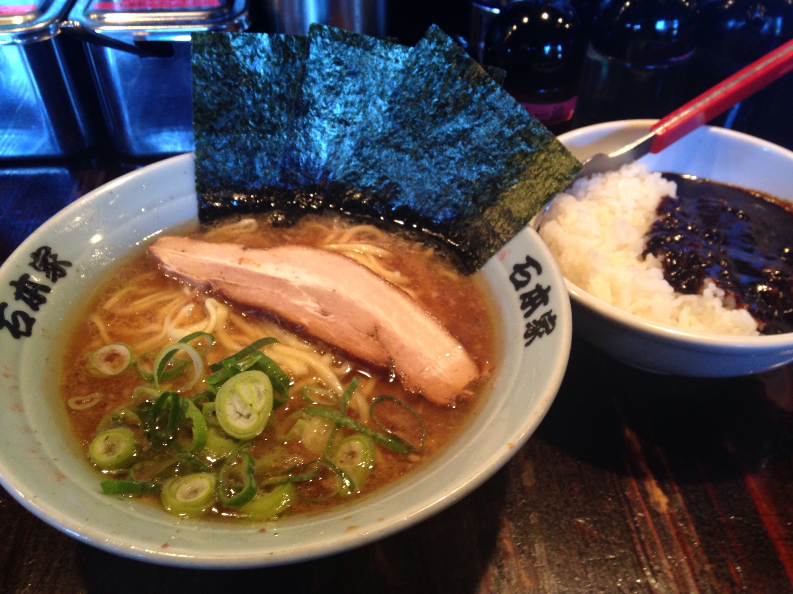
Q1. From this photo, how wide is the sliced chashu pork at (x=332, y=306) in centimetres?
A1. 3.2cm

Q2. Length of the sliced chashu pork at (x=332, y=306)?
[a] 3.1cm [b] 13.0cm [c] 6.3cm [d] 26.5cm
A2. b

